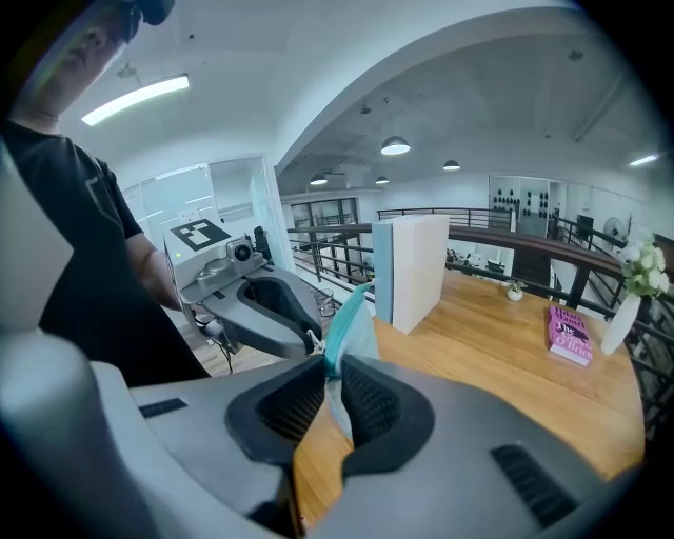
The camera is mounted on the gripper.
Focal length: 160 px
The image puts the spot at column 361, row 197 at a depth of 20.9 ft.
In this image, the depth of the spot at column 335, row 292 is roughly 6.9 ft.
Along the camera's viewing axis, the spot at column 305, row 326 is 0.4 ft out.
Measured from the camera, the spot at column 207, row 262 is 0.4 ft away.
